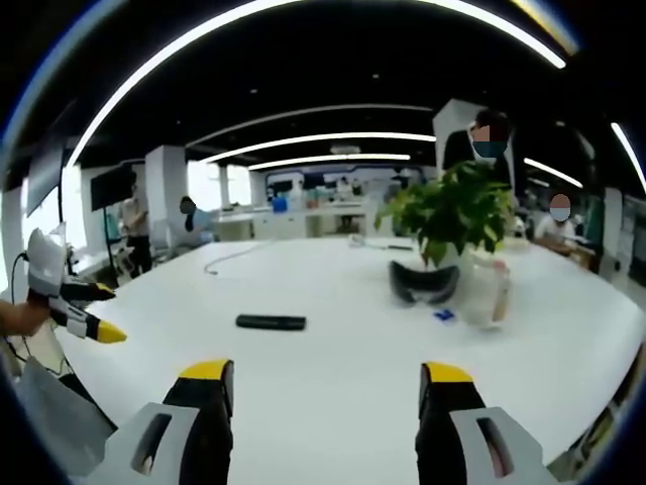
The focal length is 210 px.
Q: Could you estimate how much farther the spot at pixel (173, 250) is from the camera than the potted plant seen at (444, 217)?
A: 1.75 m
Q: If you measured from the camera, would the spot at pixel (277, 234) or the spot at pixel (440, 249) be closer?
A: The spot at pixel (440, 249)
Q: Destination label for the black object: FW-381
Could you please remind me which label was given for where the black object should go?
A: FW-381
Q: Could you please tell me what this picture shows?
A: It shows a fisheye view of a white table in an office-like room, with a leafy green plant, a few small objects and yellow-tipped gripper fingers at the bottom edge.
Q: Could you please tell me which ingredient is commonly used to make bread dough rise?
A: Yeast
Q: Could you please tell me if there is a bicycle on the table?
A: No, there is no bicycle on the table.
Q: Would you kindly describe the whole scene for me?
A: A wide-angle camera looks across a large white table in a bright workspace with a dark ceiling and long strip lights. Several items rest on the table, including a slim black object and a leafy plant, while grey and black gripper fingers with yellow tips reach in at the bottom. Several people and more desks can be seen in the background.
